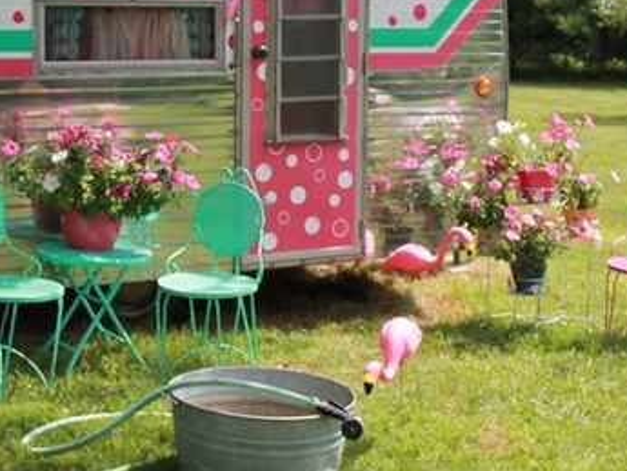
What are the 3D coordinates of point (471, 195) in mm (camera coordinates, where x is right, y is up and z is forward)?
(867, 221, 7267)

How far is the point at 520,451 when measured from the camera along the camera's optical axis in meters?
5.26

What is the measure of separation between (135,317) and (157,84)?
1295mm

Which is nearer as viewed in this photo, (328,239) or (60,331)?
(60,331)

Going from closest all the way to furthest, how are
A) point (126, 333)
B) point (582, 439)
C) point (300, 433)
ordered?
point (300, 433) → point (582, 439) → point (126, 333)

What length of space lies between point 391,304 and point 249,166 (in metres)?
1.33

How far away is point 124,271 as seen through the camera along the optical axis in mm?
6384

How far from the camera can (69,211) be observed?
6.20 metres

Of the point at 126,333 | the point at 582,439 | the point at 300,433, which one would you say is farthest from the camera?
the point at 126,333

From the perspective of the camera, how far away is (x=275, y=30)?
6.96 metres

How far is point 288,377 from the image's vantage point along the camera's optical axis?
16.1ft

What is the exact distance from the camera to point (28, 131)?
6376 mm

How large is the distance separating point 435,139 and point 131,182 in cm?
212

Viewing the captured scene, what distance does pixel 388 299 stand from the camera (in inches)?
309

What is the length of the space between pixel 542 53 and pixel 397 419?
27.7 meters

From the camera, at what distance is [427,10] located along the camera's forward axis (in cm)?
746

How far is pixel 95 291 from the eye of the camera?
654cm

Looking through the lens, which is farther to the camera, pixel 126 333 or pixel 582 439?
pixel 126 333

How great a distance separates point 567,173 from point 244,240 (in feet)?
7.17

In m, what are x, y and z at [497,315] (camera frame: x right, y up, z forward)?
(1.02, -0.44, 7.41)

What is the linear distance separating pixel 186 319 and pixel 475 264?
2.48m

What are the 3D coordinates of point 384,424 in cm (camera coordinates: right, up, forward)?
(29, -77, 546)

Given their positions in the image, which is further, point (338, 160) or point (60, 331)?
point (338, 160)
